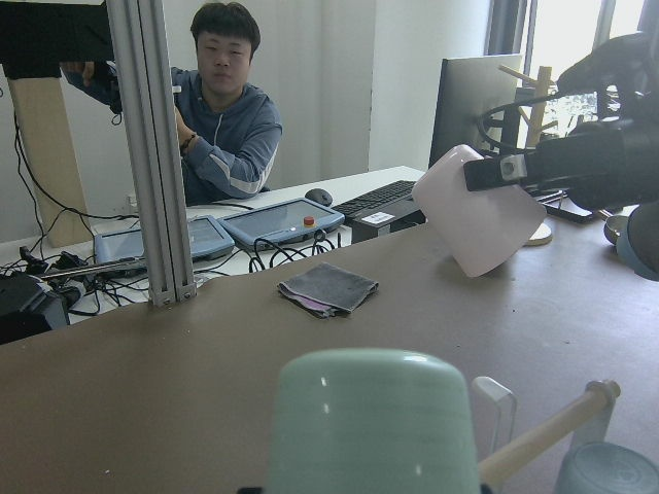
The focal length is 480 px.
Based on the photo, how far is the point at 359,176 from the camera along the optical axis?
5.775 ft

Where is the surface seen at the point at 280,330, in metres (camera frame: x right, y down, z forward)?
(-0.070, 0.116, 0.683)

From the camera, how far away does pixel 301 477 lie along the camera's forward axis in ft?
0.345

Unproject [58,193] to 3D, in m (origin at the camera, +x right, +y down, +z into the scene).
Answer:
(-0.644, -0.132, 1.134)

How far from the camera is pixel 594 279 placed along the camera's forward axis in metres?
0.846

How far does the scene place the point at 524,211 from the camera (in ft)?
1.149

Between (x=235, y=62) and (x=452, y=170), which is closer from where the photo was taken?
(x=452, y=170)

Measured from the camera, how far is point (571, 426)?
294mm

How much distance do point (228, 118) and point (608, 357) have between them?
1.285 m

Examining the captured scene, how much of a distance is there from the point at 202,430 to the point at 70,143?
34.96 inches

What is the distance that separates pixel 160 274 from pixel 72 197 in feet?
1.975

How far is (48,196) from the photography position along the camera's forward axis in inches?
44.27

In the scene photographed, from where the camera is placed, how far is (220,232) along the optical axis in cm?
119.4

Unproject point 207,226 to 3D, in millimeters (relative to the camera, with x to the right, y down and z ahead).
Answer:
(-313, -59, 1225)

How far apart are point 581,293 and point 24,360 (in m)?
0.833

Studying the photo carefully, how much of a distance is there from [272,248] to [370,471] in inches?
42.57

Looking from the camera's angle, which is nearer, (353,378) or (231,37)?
(353,378)

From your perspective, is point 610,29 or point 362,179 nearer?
point 610,29

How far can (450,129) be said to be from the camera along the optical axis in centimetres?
107.4

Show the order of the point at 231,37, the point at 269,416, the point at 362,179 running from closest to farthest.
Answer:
the point at 269,416
the point at 231,37
the point at 362,179

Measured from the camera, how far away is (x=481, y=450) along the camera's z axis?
0.493 metres

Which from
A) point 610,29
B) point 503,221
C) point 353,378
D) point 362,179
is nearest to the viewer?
point 353,378

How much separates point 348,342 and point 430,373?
21.89 inches
